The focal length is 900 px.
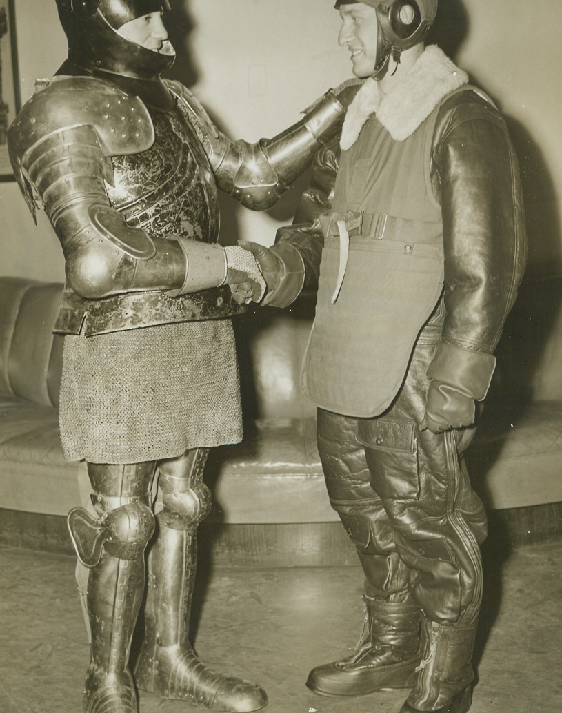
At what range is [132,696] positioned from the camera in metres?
2.19

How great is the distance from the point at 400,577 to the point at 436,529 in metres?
0.32

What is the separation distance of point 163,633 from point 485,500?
139cm

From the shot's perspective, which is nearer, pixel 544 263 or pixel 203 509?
pixel 203 509

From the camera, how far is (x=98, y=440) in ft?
6.80

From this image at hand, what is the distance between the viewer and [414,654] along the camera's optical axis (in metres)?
2.45

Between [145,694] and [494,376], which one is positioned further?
[494,376]

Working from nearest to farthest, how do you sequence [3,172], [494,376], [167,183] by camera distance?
[167,183] → [494,376] → [3,172]

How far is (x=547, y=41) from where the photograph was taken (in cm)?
403

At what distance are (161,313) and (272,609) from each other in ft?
4.44

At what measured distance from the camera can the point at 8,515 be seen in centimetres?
359

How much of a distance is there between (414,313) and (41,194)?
2.81ft

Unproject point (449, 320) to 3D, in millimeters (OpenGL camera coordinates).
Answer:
(368, 78, -1953)

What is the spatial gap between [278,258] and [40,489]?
1.63 m

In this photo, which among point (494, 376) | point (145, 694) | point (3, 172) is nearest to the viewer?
point (145, 694)

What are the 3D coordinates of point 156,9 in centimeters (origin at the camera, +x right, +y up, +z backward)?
(-28, 77, -200)

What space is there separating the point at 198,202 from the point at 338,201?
35 centimetres

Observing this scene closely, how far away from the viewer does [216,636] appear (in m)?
2.78

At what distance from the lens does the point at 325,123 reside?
7.74ft

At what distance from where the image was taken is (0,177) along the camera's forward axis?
4.52 metres

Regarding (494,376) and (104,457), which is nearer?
(104,457)

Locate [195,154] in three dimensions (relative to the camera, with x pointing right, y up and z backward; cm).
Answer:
(-21, 48, -216)

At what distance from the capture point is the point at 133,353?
2072mm
